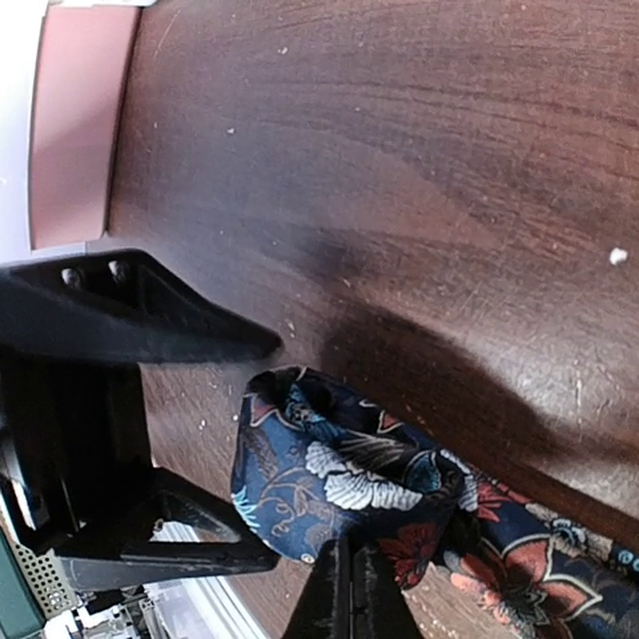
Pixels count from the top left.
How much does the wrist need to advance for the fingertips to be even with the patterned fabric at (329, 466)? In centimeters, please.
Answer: 1.0 centimeters
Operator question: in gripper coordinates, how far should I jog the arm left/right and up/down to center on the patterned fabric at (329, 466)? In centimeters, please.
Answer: left 0.5 centimeters and up 2.0 centimeters
